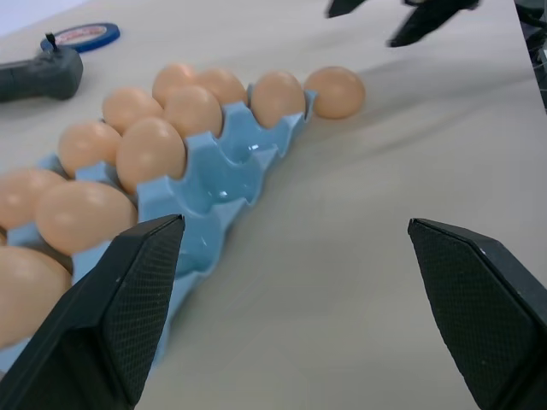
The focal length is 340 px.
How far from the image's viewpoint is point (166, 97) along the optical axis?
0.245 metres

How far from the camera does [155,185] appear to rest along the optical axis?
7.17 inches

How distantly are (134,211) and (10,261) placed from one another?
0.189 ft

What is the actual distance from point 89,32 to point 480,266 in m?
0.694

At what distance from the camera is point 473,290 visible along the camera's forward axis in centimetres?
7.2

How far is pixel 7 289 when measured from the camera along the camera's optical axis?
13.5cm

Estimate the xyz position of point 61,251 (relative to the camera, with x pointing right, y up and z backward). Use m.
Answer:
(-0.101, -0.022, -0.160)

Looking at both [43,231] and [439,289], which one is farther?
[43,231]

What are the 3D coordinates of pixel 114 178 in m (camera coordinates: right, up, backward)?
(-0.094, 0.016, -0.198)

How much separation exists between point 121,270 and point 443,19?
11.81 inches

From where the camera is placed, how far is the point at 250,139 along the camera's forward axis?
9.59 inches

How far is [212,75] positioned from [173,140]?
0.336ft

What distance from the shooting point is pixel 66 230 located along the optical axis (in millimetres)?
154

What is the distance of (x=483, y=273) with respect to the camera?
69mm

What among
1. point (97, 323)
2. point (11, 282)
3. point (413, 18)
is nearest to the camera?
point (97, 323)

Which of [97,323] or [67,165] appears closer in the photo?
[97,323]

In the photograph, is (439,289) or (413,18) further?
(413,18)

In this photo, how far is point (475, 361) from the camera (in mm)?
71

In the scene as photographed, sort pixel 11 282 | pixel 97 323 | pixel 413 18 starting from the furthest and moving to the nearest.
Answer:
pixel 413 18 > pixel 11 282 > pixel 97 323

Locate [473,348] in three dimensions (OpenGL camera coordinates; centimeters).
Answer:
(4.3, -3.1, -7.2)

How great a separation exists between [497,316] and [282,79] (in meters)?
0.221

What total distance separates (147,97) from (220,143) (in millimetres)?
57

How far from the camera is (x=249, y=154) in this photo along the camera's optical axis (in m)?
0.239
